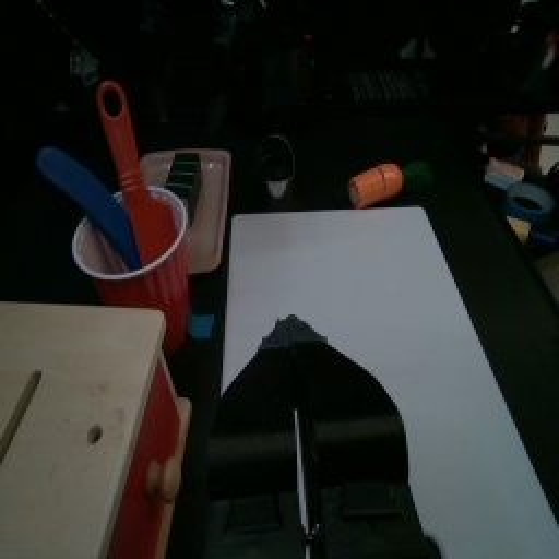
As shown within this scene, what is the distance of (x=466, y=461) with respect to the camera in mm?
280

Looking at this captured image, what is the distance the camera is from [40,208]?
47.5 centimetres

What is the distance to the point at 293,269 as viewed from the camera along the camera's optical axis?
40.0cm

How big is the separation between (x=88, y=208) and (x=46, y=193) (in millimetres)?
283

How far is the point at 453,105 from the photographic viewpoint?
0.612 m

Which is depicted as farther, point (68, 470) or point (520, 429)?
point (520, 429)

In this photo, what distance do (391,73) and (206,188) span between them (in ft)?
1.580

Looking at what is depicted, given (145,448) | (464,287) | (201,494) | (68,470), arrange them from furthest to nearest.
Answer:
(464,287)
(201,494)
(145,448)
(68,470)

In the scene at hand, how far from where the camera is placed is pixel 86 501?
17.1cm

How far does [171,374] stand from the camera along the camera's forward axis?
12.89 inches

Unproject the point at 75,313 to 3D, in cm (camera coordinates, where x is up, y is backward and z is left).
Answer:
(-1.5, -23.7, 14.5)

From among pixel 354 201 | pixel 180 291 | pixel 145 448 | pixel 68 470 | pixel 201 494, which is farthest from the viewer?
pixel 354 201

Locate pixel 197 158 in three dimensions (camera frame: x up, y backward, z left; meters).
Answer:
(0.134, -0.472, 0.116)

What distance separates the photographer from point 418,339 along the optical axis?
1.134ft

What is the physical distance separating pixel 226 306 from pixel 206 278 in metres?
0.043

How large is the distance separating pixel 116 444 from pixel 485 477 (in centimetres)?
27.9

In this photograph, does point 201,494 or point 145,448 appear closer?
point 145,448

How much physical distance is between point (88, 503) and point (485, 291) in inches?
15.90

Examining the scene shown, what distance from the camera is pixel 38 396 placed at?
0.203 meters

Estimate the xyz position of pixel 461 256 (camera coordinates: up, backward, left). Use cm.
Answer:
(2.7, -41.4, -22.5)

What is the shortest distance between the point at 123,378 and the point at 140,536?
3.07 inches

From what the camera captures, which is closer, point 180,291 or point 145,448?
point 145,448

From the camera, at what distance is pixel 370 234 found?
432 millimetres
